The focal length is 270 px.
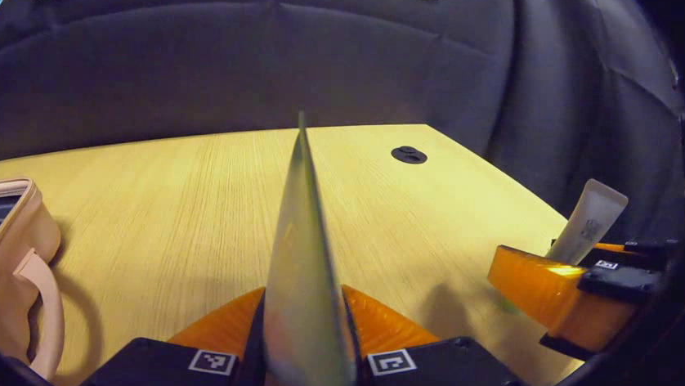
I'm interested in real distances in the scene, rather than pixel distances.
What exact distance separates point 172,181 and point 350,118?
31.4 cm

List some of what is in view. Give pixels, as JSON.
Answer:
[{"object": "skin care tube", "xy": [303, 280]}, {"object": "wooden table", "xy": [174, 198]}, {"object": "suitcase", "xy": [2, 263]}]

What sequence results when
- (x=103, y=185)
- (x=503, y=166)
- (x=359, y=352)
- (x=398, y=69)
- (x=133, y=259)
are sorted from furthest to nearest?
(x=503, y=166)
(x=398, y=69)
(x=103, y=185)
(x=133, y=259)
(x=359, y=352)

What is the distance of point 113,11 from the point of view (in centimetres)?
16.2

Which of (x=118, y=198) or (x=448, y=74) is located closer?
(x=118, y=198)

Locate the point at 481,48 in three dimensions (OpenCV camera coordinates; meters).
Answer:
(0.308, -0.326, 0.415)

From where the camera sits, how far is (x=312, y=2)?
269 millimetres

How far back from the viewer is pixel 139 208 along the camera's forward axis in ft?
0.745

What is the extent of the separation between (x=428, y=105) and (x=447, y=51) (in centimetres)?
13.0

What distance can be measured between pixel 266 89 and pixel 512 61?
0.571 m

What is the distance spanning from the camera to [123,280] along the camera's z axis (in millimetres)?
151

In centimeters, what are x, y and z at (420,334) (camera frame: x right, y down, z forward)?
(3.5, 6.7, 9.1)

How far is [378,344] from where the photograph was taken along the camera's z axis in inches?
3.39

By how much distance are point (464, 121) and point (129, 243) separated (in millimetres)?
639

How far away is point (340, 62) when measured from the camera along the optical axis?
1.164ft

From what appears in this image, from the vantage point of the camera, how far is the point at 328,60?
1.128 ft

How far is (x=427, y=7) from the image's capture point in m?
0.327

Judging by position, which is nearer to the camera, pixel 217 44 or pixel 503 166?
pixel 217 44
